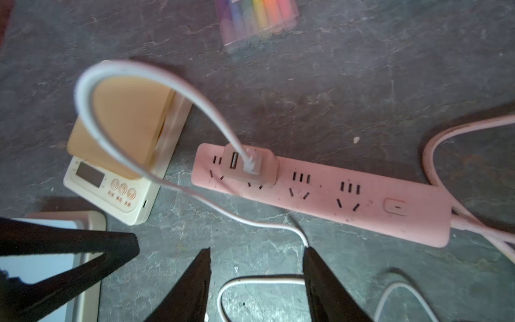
Is the power strip at x=403, y=209 inside 90 mm of the manipulator's finger tips? Write 1 for yes and 0 for no. -> 0
How far forward until the jaws are level with the scale at x=124, y=196? A rough figure will do. Tell me briefly. -> 115 mm forward.
How far is the scale at x=124, y=196 laterally from where the fingertips are? A rough figure will do. Tell me briefly. -> 161 mm to the left, more or less.
